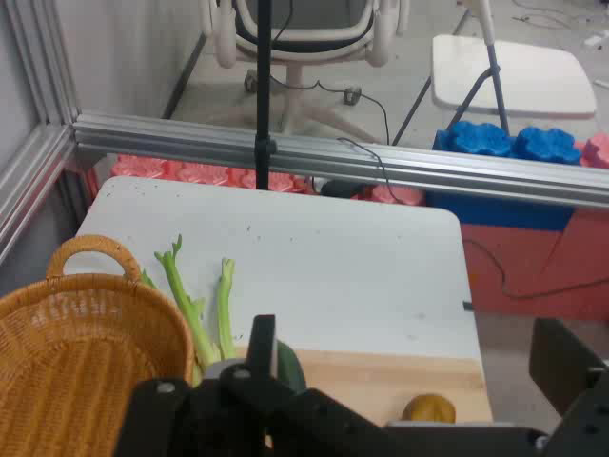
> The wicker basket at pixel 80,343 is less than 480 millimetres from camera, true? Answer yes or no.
no
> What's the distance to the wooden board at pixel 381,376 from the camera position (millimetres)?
Approximately 696 millimetres.
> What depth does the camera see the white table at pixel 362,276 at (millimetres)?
The white table at pixel 362,276 sits about 805 millimetres away.
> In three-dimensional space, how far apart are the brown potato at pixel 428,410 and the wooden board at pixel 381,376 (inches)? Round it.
I get 4 inches.
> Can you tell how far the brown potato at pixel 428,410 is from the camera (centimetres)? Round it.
Roughly 60 centimetres from the viewpoint.
